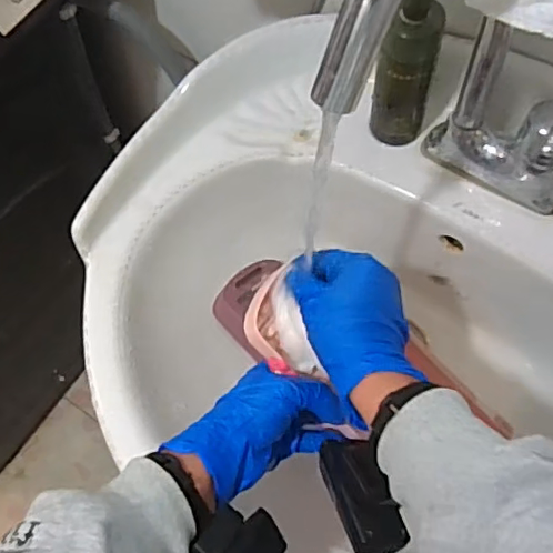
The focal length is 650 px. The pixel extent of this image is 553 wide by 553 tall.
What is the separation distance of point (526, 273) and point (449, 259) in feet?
0.240

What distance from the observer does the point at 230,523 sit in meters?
0.384

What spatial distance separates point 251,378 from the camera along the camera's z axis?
1.556 ft

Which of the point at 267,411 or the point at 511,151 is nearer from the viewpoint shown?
the point at 267,411

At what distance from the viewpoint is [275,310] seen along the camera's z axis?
0.488 meters

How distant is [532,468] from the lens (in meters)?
0.310

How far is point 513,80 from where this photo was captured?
0.539 meters

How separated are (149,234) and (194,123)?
11.3 centimetres

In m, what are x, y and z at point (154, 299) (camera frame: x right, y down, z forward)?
(-0.112, 0.021, 0.588)

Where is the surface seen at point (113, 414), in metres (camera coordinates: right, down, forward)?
(-0.131, 0.110, 0.513)

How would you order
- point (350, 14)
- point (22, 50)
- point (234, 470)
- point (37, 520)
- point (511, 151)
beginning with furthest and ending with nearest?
point (22, 50) → point (511, 151) → point (234, 470) → point (37, 520) → point (350, 14)

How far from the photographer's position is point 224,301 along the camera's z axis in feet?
2.047

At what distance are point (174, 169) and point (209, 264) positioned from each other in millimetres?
96

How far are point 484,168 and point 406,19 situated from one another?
0.149 meters

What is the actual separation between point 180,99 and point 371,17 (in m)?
0.319

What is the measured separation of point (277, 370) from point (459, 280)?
0.759ft

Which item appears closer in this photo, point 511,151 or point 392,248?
point 511,151

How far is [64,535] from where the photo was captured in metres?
0.323

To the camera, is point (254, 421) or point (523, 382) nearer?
point (254, 421)

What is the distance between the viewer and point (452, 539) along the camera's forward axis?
31.1cm

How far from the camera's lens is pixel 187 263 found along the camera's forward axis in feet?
1.981

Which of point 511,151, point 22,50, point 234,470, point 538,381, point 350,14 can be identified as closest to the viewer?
point 350,14

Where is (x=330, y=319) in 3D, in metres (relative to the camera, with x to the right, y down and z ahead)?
(0.034, 0.027, 0.414)
